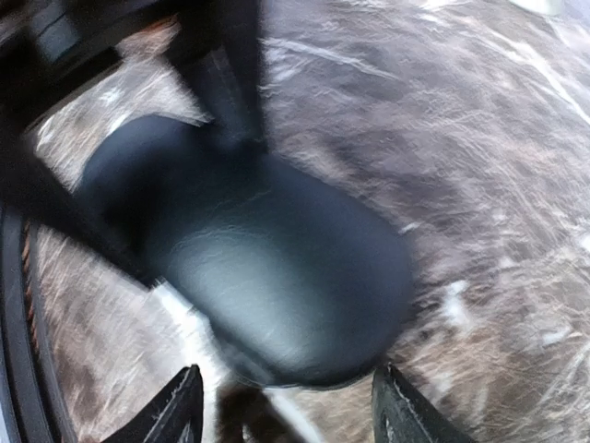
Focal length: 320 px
Of the spot at <407, 143> and the spot at <241, 53>, which sits deeper in the scene? Reply in plain English. Measured from the camera, the farther of the spot at <407, 143> and the spot at <241, 53> is the spot at <407, 143>.
The spot at <246, 101> closer than 20 centimetres to the lens? Answer yes or no. Yes
Need depth of the spot at <106, 255> from the camera. [cm] Roughly is fine. Reply in plain English. From the lens, the spot at <106, 255> is about 8 centimetres away.
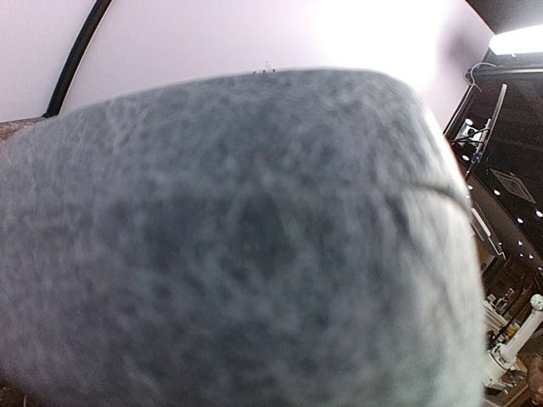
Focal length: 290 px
The spot at <508, 295> closer than 200 centimetres to the lens? Answer yes or no. No
Need depth of the spot at <40, 105> from the camera. [cm] Roughly is fine. Reply in plain English. From the lens, the spot at <40, 105> is about 61 centimetres away.
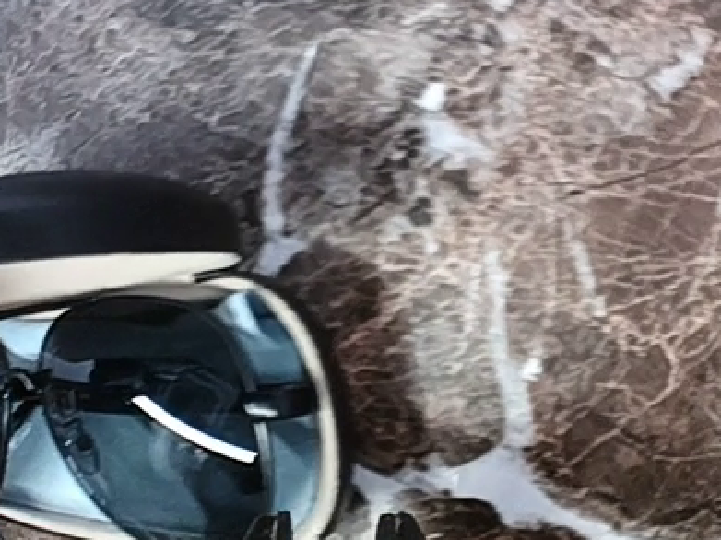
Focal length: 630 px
The spot at <176, 54> closer than 20 centimetres to the lens? Answer yes or no. Yes
Need depth of the spot at <502, 61> from the camera. [cm] Roughly is fine. Reply in plain English. From the lens, the spot at <502, 61> is about 11 centimetres away.
